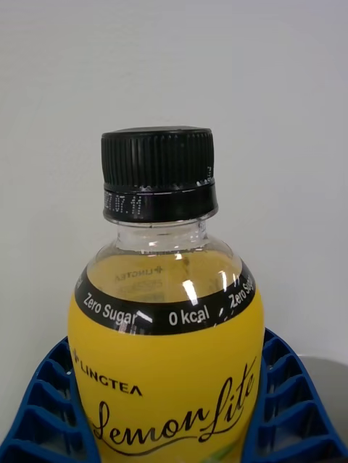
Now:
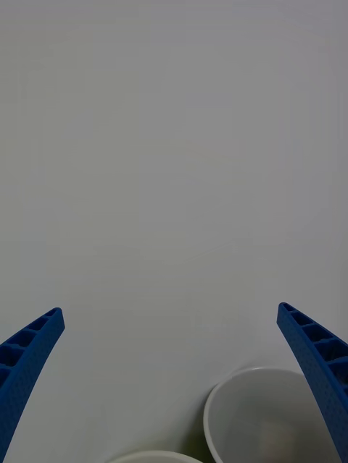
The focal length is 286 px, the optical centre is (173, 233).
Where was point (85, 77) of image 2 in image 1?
out of view
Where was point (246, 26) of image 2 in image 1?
out of view
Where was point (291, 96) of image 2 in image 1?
out of view
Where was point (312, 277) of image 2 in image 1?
out of view
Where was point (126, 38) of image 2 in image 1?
out of view
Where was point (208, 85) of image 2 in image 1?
out of view
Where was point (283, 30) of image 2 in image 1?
out of view
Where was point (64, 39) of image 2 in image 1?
out of view
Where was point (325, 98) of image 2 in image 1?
out of view
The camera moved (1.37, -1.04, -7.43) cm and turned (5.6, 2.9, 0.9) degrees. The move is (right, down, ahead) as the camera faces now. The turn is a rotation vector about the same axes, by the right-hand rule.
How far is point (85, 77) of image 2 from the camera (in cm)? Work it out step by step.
Same point in image 1: out of view, so can't triangulate
Estimated depth ≈ 26.3 cm
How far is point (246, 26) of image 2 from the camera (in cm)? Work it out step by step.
Same point in image 1: out of view, so can't triangulate
Estimated depth ≈ 37.6 cm
